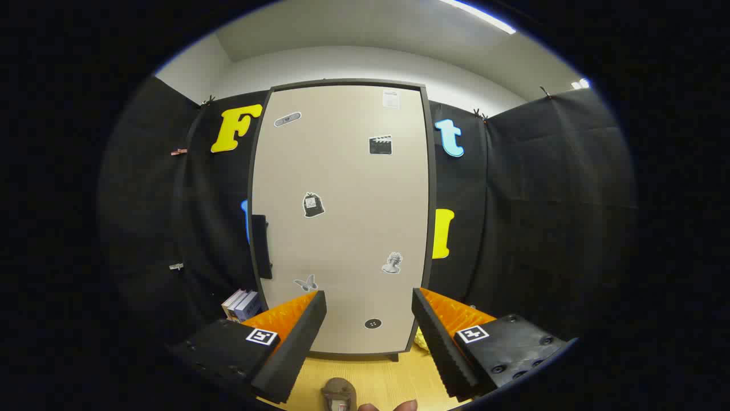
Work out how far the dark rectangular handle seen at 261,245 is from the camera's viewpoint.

About 36.0 centimetres.

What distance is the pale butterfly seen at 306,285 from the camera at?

About 37.3 centimetres.

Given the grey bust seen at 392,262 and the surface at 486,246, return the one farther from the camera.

The surface at 486,246.

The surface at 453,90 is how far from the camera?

About 95.7 centimetres.

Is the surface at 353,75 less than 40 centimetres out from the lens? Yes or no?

No.

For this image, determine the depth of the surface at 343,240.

About 37.3 centimetres.

